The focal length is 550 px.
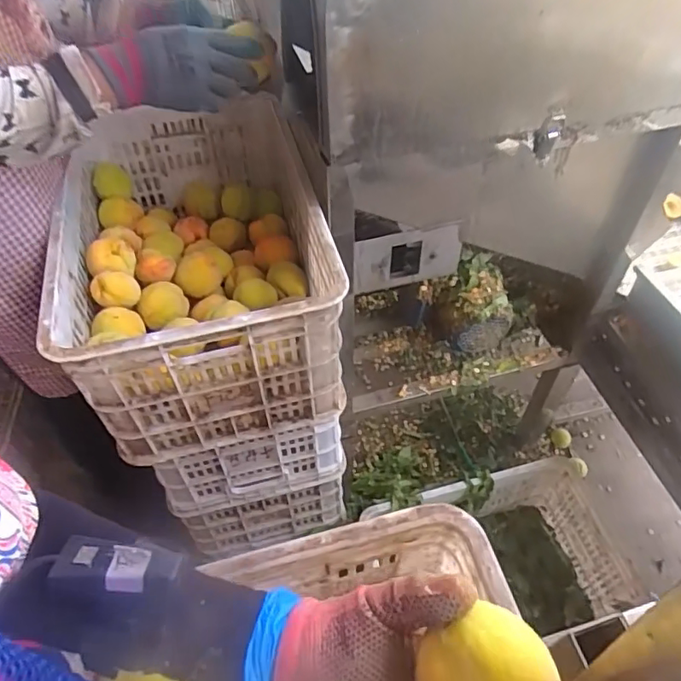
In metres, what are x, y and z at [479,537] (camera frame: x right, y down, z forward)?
(0.117, 0.166, 0.463)

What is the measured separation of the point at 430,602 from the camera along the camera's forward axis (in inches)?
11.13

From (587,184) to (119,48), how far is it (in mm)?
744

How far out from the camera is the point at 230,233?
96.1cm

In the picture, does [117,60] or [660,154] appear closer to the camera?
[117,60]

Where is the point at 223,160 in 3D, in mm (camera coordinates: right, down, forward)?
(-219, -336, 1023)

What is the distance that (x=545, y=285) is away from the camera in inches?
52.46

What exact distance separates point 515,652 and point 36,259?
2.433 ft

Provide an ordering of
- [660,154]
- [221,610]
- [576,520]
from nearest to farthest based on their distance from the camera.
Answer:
[221,610]
[660,154]
[576,520]

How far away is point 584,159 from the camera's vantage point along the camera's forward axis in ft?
2.857

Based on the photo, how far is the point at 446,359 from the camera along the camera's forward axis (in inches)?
72.01

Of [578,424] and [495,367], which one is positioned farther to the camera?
[578,424]

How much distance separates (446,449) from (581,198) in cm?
85.2

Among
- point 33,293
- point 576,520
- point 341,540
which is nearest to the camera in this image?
point 341,540

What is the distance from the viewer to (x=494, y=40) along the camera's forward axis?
79.0 cm

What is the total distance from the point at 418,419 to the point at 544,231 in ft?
2.869

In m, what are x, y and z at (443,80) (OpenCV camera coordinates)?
(0.158, -0.399, 0.840)

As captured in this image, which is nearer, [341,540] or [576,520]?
[341,540]

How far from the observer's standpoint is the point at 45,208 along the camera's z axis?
28.56 inches

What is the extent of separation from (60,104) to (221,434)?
18.59 inches

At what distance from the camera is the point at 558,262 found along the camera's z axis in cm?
100.3

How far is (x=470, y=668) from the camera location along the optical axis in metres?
0.271

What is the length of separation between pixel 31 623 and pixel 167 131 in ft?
2.896
